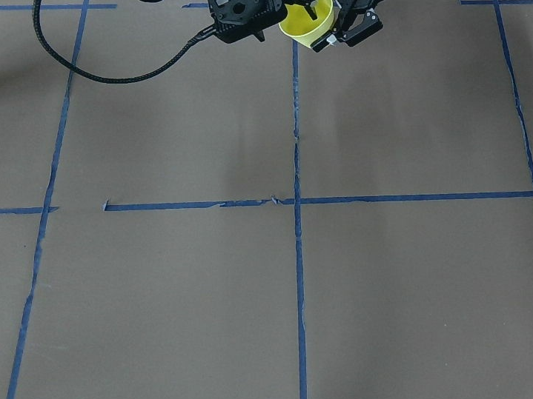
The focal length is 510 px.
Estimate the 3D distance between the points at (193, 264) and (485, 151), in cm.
51.6
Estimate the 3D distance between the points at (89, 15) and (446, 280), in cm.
79.9
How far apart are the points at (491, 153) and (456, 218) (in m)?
0.135
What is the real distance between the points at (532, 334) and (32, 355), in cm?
72.2
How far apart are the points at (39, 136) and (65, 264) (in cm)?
22.7
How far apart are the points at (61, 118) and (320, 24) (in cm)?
48.4
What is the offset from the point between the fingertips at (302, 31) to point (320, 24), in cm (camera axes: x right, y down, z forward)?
2.8, -0.3, -3.2
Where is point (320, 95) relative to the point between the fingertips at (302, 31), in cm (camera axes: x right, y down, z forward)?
2.3, 8.4, 14.5
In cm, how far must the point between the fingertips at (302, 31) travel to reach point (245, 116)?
20.0
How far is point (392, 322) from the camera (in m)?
0.764
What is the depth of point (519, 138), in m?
0.895
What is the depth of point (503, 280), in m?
0.796
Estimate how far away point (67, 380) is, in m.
0.715
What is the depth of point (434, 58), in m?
0.960
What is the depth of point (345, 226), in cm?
82.0
